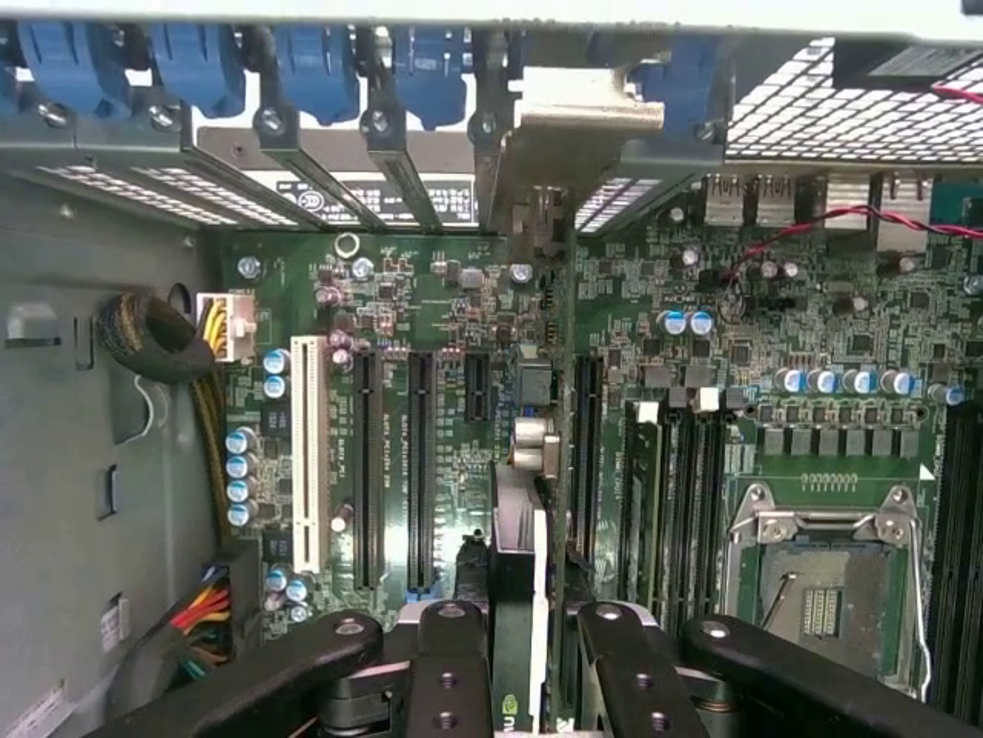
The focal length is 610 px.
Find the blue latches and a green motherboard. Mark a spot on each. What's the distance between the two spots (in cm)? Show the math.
Blue latches: pixel (315, 69), depth ≈ 9.8 cm
Green motherboard: pixel (461, 306), depth ≈ 22.5 cm
Offset across the image ≈ 3.0 cm
Depth offset = 22.5 - 9.8 = 12.7 cm
Total distance = √(offset across the image² + depth offset²) = √(3.0² + 12.7²) = 13.0 cm
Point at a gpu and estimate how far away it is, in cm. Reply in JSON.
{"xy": [518, 614], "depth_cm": 12.4}
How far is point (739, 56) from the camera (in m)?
0.109
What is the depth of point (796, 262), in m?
0.223
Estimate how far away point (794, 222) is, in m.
0.211
